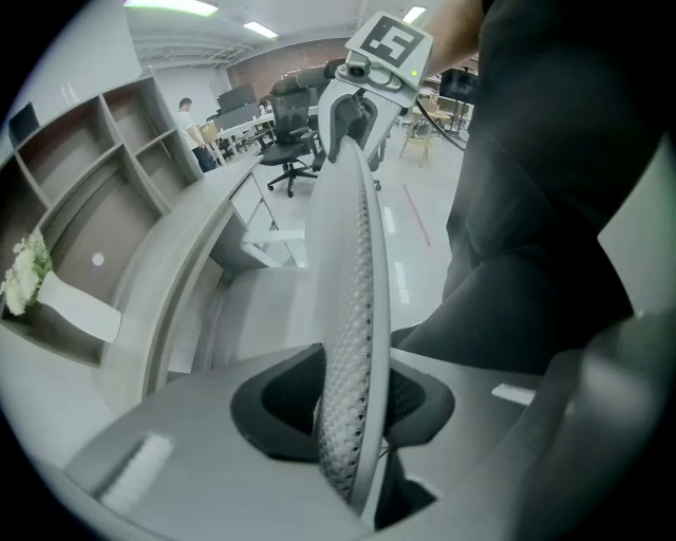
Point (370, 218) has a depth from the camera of 0.101 m.
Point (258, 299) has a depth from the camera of 0.660 m.
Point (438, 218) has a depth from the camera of 1.305 m.
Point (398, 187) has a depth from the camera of 1.588 m.
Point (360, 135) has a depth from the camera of 0.195 m.
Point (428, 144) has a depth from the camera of 1.712 m.
